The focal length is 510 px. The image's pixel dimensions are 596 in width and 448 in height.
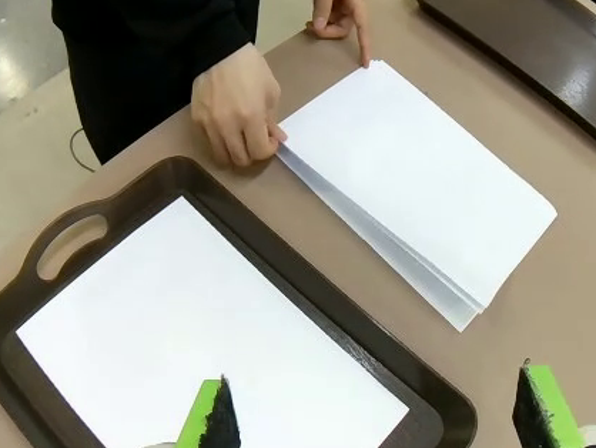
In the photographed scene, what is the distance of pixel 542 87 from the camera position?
2.060 ft

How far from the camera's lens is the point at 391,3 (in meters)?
0.708

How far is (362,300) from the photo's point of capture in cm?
48.3

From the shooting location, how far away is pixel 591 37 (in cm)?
74.5

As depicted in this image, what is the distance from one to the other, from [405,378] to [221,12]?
0.386m

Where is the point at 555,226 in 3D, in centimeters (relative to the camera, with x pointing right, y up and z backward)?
(30.3, -0.1, -55.5)

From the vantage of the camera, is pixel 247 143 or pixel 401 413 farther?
pixel 247 143

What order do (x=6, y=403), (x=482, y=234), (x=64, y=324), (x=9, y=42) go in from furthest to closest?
(x=9, y=42) > (x=482, y=234) > (x=64, y=324) > (x=6, y=403)

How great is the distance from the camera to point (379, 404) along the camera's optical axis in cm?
43.3

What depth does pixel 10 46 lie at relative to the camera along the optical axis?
176.9 centimetres

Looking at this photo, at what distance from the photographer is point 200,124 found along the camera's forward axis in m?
0.508

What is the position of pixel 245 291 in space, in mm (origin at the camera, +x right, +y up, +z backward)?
(-48, -62, -468)

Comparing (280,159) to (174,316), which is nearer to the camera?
(174,316)

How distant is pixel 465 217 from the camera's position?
21.37 inches

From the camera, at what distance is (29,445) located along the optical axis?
14.88 inches

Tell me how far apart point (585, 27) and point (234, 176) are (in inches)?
26.38

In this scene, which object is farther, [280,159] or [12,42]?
[12,42]

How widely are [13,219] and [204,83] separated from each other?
4.164ft

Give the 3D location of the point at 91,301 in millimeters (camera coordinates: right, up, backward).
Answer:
(-191, -70, -445)

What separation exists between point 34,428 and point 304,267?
286mm

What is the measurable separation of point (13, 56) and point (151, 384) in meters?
1.841

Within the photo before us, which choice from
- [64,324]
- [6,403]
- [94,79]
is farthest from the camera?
[94,79]
